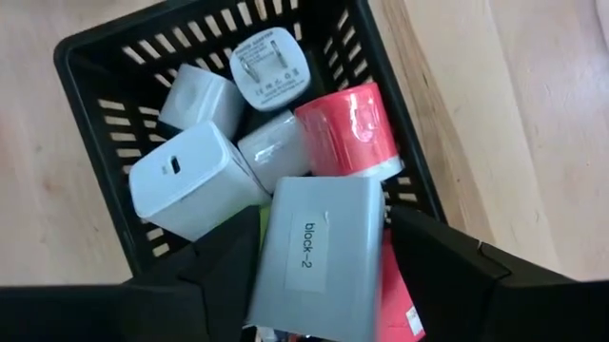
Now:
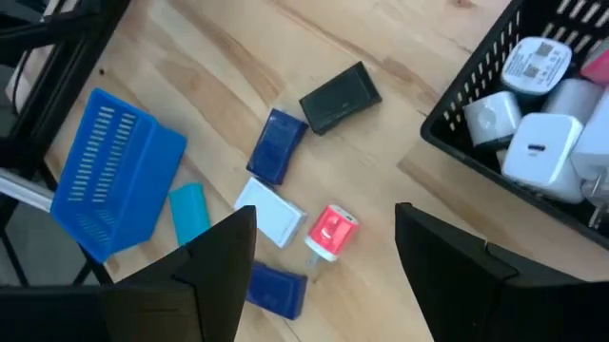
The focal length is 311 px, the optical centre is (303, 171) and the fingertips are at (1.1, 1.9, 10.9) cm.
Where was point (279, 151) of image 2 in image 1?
out of view
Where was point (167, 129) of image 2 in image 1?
out of view
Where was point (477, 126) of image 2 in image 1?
[171, 99]
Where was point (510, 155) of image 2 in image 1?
[143, 163]
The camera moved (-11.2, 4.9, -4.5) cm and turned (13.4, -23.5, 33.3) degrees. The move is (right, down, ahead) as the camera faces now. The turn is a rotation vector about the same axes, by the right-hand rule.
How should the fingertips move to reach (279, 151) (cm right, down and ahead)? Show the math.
Match in image 1: out of view, so can't triangulate
Depth: about 27.5 cm
Right of the camera = (x - centre x) * depth / focal length = (279 - 303) * 27.5 / 311 = -2.1 cm
Down from the camera = (y - centre y) * depth / focal length = (151 - 171) * 27.5 / 311 = -1.8 cm
From the fingertips = (right, down, depth) - fingertips = (-2.1, -1.8, 27.5) - (1.1, 1.9, 10.9) = (-3.2, -3.7, 16.6) cm
Between the fingers? no
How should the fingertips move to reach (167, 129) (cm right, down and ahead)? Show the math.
Match in image 1: out of view, so can't triangulate
Depth: about 30.8 cm
Right of the camera = (x - centre x) * depth / focal length = (167 - 303) * 30.8 / 311 = -13.5 cm
Down from the camera = (y - centre y) * depth / focal length = (129 - 171) * 30.8 / 311 = -4.2 cm
From the fingertips = (right, down, depth) - fingertips = (-13.5, -4.2, 30.8) - (1.1, 1.9, 10.9) = (-14.6, -6.1, 19.9) cm
Between the fingers? no
